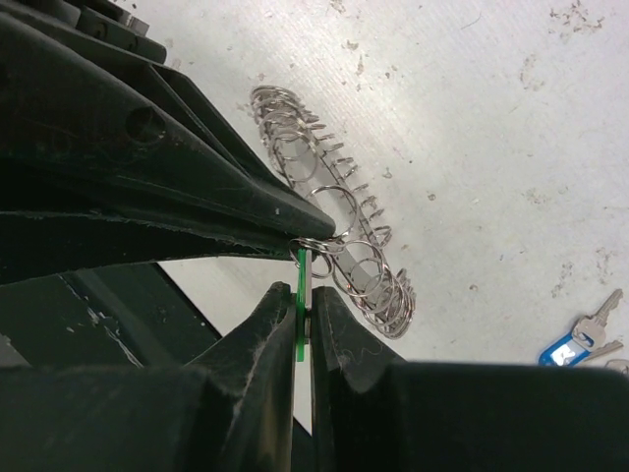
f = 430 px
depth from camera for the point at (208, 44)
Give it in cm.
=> 30.5
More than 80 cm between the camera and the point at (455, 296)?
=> No
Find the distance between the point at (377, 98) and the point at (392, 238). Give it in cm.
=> 10.3
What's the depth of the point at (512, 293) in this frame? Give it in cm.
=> 32.8
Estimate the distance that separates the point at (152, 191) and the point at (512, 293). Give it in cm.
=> 30.2
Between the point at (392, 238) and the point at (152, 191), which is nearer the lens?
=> point at (152, 191)
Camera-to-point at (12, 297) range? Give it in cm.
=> 33.3
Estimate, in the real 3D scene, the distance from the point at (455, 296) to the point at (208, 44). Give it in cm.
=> 26.2
